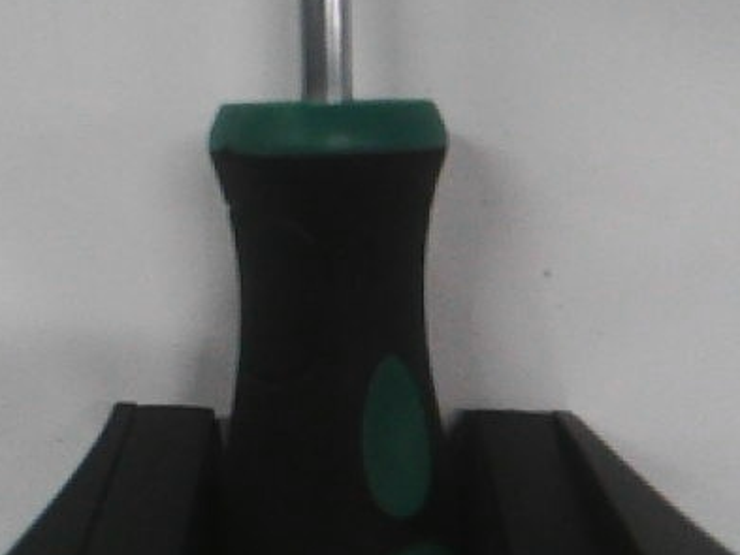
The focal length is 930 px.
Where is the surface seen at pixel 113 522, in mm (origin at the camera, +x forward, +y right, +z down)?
(90, -24, 23)

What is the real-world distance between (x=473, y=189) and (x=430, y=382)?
0.093 ft

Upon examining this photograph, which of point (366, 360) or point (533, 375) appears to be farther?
point (533, 375)

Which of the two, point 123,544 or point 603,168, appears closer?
point 123,544

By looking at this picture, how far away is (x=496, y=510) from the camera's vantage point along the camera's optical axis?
0.107 meters

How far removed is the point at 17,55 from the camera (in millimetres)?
113

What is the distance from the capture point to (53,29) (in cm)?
11.4

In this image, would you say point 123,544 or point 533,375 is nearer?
point 123,544

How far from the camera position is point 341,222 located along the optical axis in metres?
0.097

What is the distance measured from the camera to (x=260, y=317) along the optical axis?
9.9 cm

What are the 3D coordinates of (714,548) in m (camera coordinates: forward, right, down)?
(0.088, 0.032, 0.025)

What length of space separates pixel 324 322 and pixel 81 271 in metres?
0.038

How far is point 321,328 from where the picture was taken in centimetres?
9.8

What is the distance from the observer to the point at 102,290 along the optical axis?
0.387 feet

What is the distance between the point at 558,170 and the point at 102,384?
0.211 ft

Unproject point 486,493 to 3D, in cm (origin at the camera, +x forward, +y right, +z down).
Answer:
(11.0, 1.4, 2.5)

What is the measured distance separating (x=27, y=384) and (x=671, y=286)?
84 mm

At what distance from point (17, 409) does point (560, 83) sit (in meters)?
0.081

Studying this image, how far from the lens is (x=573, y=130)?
4.59 inches

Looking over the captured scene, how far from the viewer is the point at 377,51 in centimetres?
11.2
